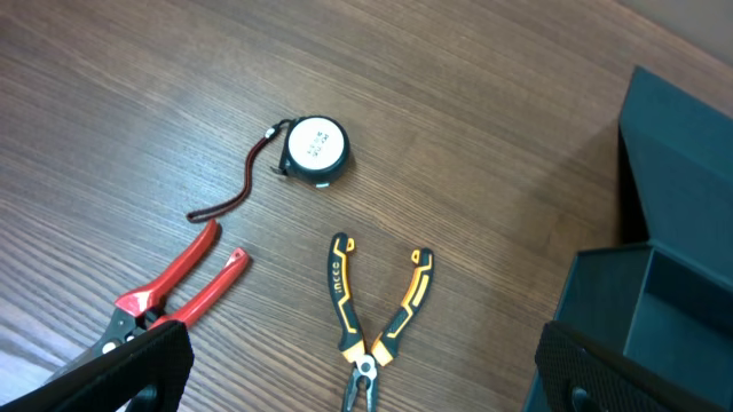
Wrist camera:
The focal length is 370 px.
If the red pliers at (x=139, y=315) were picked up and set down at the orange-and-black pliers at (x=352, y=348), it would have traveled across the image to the right.
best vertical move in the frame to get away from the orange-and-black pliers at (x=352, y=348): up
